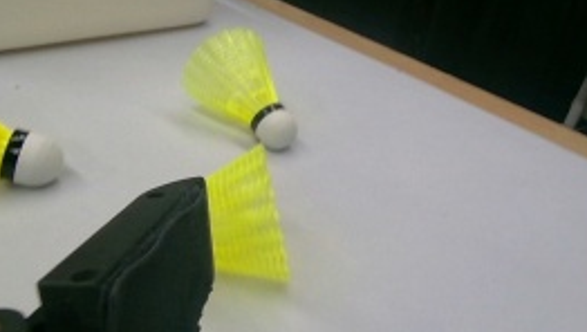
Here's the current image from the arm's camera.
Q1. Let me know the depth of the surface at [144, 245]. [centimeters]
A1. It's roughly 7.5 centimeters from the lens.

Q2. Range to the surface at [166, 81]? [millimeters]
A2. About 391 millimeters.

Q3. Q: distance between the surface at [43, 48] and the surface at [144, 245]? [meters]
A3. Around 0.386 meters, point to point.

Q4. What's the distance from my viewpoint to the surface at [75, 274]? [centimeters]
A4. 6.7 centimeters from the camera.

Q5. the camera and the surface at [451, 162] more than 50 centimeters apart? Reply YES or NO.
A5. NO

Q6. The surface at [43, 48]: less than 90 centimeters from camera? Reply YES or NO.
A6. YES

